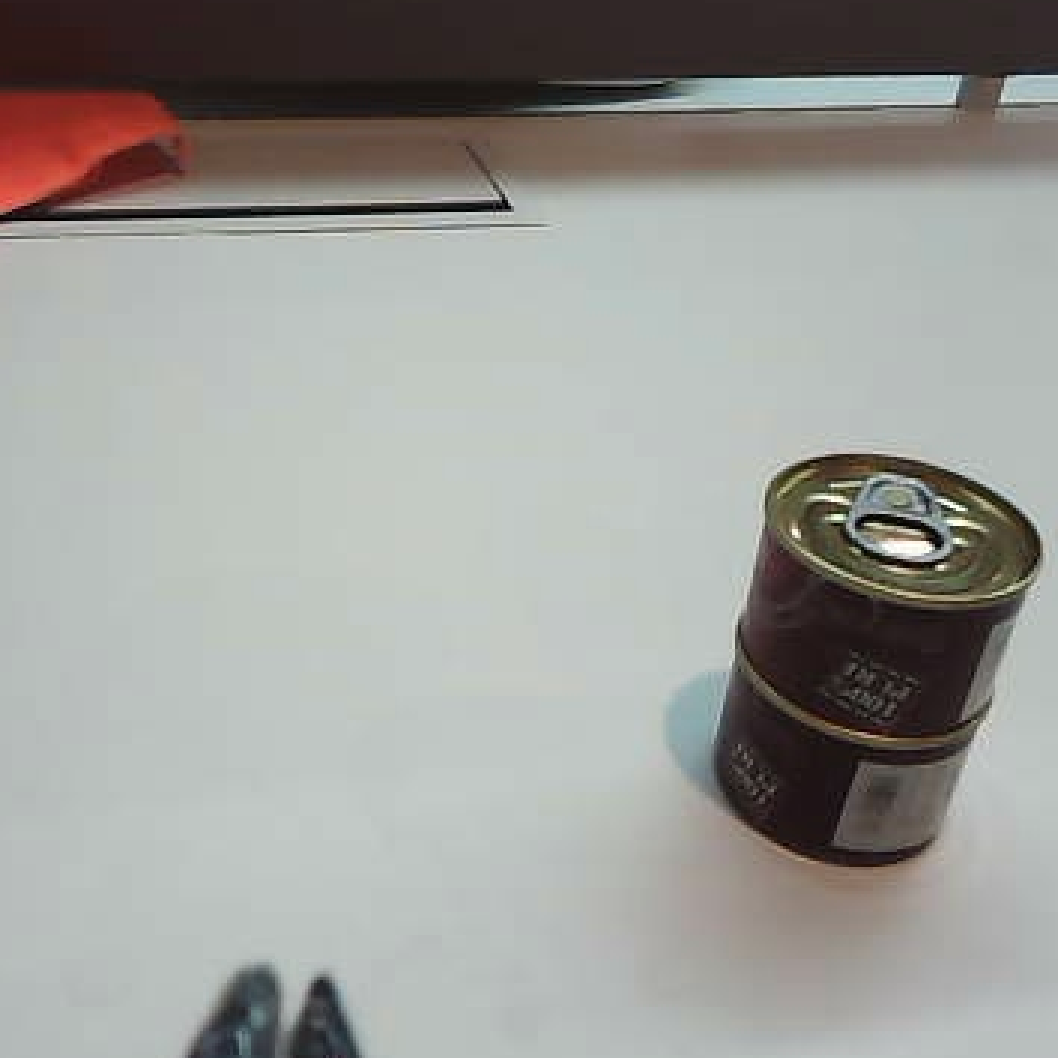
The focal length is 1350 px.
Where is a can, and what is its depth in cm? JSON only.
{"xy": [895, 569], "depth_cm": 26.2}
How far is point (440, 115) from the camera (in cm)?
72.4
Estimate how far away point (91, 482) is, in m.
0.405
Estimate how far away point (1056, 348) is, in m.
0.519
